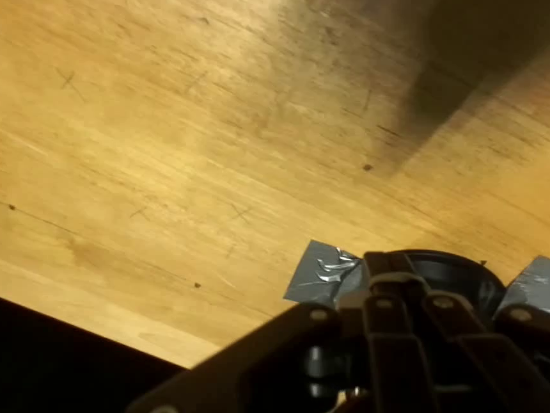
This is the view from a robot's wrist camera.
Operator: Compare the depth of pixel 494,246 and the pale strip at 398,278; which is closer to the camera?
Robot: The pale strip at 398,278 sits closer.
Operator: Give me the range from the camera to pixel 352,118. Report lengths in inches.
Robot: Its depth is about 8.4 inches.
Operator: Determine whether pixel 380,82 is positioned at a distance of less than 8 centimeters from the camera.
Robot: No
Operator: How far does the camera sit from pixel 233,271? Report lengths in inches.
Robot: 12.7 inches, roughly.
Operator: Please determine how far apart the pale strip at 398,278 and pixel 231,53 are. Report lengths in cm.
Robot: My estimate is 12.2 centimeters.
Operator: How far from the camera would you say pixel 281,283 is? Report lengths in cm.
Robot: Approximately 32.3 centimeters.
